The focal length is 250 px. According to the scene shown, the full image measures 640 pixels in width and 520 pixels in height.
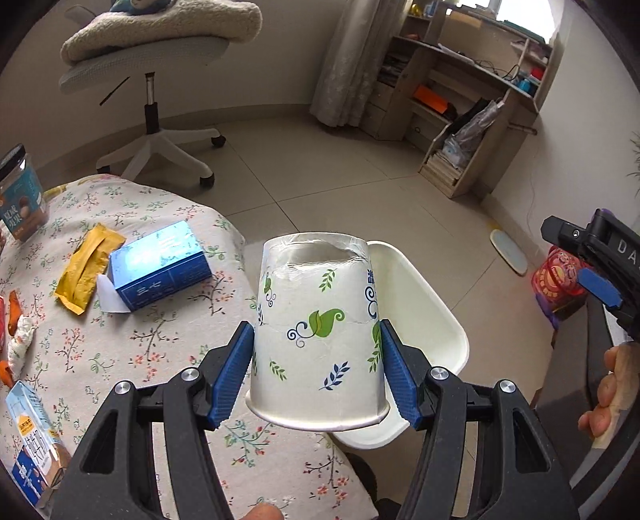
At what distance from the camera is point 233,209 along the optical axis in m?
0.719

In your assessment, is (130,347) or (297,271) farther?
(130,347)

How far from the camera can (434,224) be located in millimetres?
928

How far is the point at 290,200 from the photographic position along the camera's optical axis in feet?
2.629

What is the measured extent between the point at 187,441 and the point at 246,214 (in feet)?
2.371

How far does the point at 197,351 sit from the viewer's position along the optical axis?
0.697 ft

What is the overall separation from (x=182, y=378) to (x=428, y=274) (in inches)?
31.03

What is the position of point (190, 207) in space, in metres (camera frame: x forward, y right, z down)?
(0.344, -0.194, -0.090)

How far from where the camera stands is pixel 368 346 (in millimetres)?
95

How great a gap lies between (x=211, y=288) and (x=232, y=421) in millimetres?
144

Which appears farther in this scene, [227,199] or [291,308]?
[227,199]

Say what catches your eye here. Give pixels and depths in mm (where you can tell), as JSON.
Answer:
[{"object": "white trash bin", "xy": [431, 305], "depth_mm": 322}, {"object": "yellow packet", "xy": [87, 273]}, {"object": "blue box", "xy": [160, 265], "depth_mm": 215}, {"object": "milk carton", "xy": [34, 439]}, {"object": "nut jar", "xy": [19, 196]}, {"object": "flower-cloth table", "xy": [160, 349], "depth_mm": 202}]

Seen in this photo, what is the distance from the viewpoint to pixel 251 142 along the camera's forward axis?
3.313 ft

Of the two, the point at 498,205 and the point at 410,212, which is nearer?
the point at 410,212

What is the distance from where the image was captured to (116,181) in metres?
0.341

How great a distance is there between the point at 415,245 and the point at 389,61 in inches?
45.97

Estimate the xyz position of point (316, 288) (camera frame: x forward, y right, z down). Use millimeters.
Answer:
(98, 0, 9)

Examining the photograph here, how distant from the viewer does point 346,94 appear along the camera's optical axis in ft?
3.546
